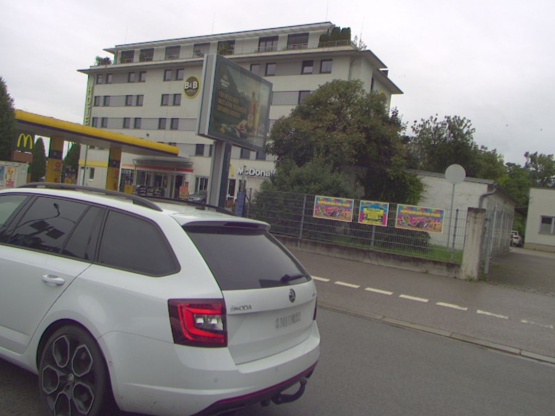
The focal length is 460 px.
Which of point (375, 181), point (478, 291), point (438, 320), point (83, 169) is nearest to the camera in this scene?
point (438, 320)

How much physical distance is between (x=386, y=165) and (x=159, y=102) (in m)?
41.8

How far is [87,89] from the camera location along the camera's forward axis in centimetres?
6078

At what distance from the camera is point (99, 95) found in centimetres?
5961

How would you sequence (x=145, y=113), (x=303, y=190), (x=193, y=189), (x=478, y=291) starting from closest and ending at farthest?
(x=478, y=291) → (x=303, y=190) → (x=193, y=189) → (x=145, y=113)

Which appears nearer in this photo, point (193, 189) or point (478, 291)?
point (478, 291)

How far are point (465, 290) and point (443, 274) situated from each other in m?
1.39

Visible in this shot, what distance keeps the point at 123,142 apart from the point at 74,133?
5055 mm

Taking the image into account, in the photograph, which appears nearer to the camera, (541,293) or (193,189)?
(541,293)

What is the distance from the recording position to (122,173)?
56939 mm

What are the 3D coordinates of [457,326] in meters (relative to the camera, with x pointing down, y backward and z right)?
(1.82, -7.48, 2.87)

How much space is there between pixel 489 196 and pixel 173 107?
42.3 m

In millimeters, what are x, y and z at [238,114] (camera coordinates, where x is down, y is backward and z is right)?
(-3404, -17528, -1488)

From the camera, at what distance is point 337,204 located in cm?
1326

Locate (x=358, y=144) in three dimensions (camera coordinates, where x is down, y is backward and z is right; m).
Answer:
(-2.20, -16.91, 2.94)

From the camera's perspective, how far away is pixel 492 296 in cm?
995

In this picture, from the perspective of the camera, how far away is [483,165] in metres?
36.7

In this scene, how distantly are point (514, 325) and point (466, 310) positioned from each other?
2.75 feet

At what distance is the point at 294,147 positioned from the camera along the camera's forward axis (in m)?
16.5

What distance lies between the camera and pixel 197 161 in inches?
2002

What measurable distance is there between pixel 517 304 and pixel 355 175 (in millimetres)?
10563

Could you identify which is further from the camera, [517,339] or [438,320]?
[438,320]

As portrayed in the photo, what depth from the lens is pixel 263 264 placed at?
2485 millimetres
